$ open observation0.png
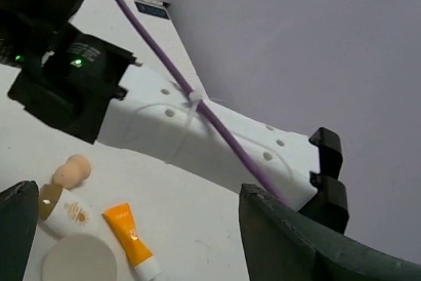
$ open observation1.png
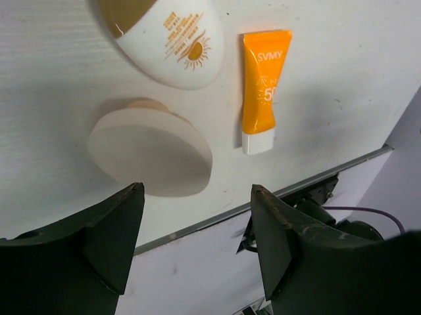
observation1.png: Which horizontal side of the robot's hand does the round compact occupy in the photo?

left

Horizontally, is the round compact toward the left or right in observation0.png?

left

